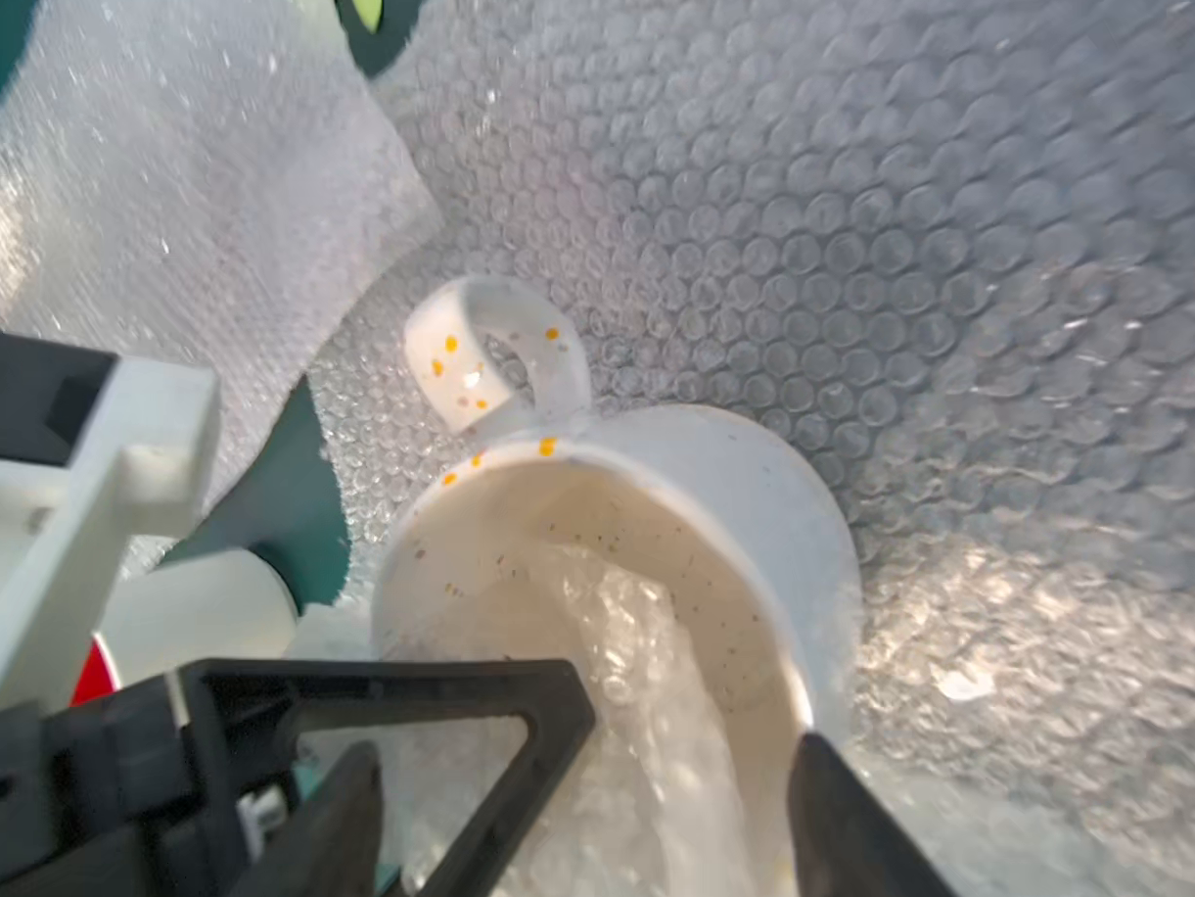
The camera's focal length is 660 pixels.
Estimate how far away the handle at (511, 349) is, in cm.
15.0
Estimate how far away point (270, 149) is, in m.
0.288
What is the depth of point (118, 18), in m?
0.346
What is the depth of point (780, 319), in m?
0.181
